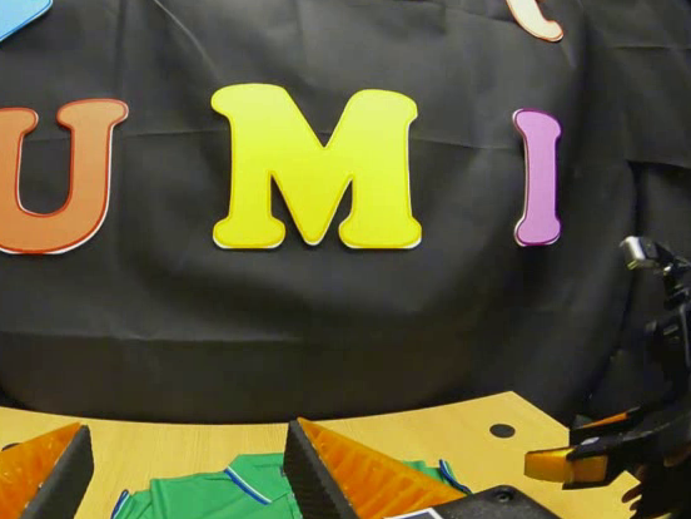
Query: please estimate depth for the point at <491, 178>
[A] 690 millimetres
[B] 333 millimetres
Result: A
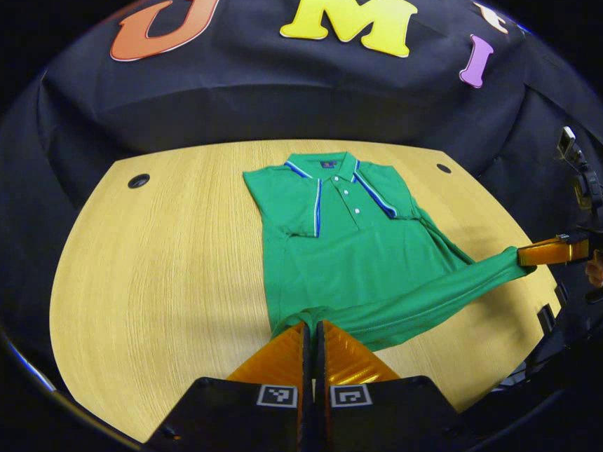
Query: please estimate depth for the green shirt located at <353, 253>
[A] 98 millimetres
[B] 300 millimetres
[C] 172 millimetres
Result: B
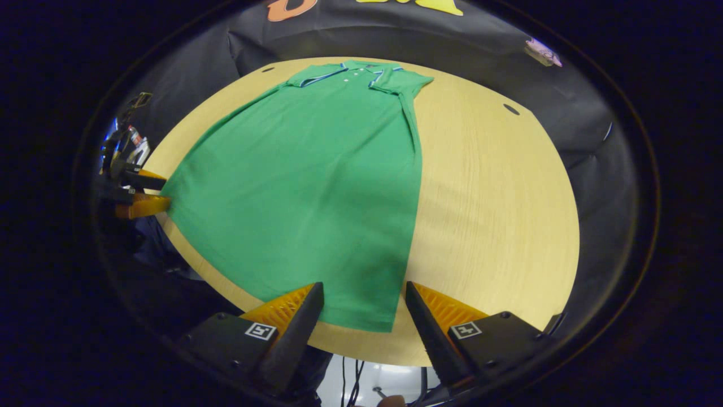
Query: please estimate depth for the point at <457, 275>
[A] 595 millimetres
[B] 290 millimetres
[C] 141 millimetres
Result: C
